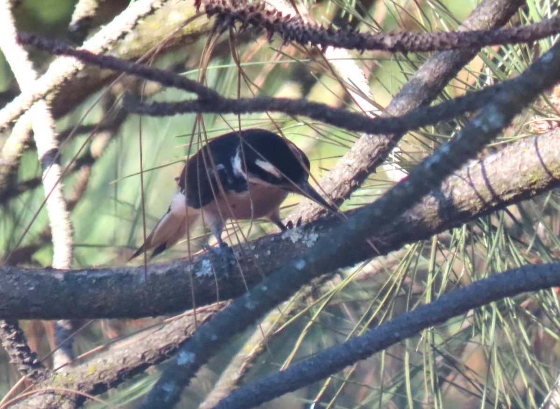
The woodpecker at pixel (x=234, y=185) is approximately 64 millimeters in width.
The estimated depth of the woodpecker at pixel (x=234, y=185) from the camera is 619 millimeters.
